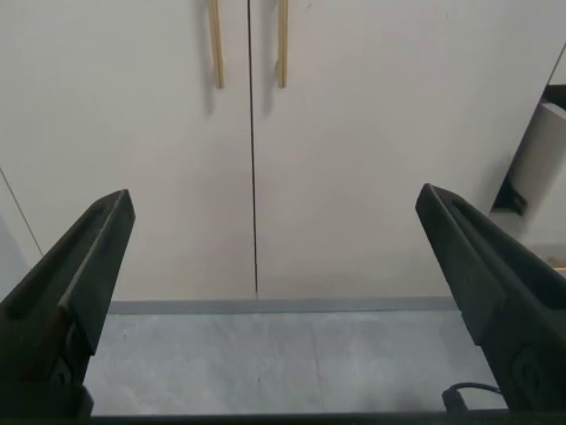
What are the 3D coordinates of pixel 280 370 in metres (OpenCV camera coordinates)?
(-0.007, 0.315, 0.761)

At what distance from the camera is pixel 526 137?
0.607 meters

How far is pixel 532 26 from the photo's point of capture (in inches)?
19.57

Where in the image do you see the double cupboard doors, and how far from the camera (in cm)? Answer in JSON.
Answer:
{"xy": [250, 142], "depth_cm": 56.5}

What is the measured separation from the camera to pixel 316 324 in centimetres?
84.6

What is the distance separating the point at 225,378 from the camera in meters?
0.740

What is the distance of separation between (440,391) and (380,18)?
66.2cm

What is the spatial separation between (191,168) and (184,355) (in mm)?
416

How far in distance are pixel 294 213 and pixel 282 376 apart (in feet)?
1.107

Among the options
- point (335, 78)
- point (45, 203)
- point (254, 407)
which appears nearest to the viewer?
point (335, 78)

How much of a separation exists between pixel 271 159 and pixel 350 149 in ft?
0.391

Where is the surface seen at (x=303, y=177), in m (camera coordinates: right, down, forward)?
(0.031, -0.055, 0.609)

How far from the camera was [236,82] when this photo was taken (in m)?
0.510

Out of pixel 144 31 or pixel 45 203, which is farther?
pixel 45 203

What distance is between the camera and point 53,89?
1.614 ft

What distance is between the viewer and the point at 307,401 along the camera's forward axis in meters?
0.715

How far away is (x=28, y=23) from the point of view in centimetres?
44.2

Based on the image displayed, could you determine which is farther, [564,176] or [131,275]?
[131,275]
